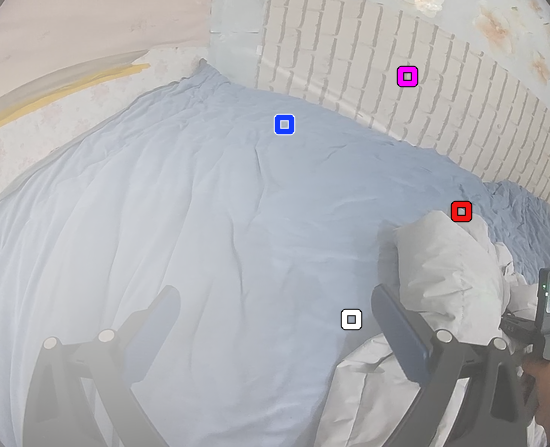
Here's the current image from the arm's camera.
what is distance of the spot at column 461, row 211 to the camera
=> Estimated at 14.4 in.
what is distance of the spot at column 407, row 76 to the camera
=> It's roughly 27.2 in from the lens.
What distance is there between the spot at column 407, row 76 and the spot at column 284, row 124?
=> Roughly 23.2 in in a straight line.
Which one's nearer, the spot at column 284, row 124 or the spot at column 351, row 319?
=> Closer: the spot at column 351, row 319
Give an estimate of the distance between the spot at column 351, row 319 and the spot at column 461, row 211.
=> Roughly 13.7 in in a straight line.
